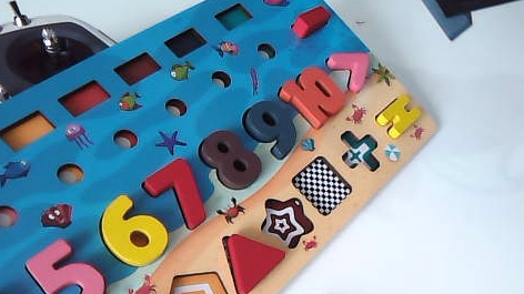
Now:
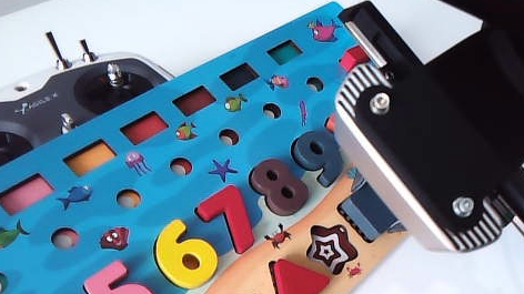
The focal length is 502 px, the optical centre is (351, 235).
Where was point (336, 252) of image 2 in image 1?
[292, 225]
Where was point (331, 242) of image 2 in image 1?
[286, 215]
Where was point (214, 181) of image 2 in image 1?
[162, 154]
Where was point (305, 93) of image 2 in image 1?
[257, 61]
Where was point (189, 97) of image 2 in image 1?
[132, 64]
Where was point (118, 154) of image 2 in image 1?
[57, 127]
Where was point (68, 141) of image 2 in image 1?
[1, 113]
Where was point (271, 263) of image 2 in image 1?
[225, 238]
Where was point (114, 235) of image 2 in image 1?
[57, 213]
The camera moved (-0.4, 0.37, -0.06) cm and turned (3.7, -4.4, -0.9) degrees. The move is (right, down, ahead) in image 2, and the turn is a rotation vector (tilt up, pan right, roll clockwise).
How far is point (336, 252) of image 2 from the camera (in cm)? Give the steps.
Match in image 1: (292, 225)
Lens distortion: small
With the camera's turn undone = (292, 225) rotated by (-3.7, 4.4, 0.9) degrees = (331, 257)
Shift in x = 331 - 336 = -5 px, too small to triangulate
Estimated depth ≈ 34.0 cm
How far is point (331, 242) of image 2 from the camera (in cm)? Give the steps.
Match in image 1: (286, 215)
Lens distortion: small
With the camera's turn undone = (286, 215) rotated by (-3.7, 4.4, 0.9) degrees = (325, 247)
Shift in x = 325 - 331 = -6 px, too small to triangulate
Estimated depth ≈ 34.2 cm
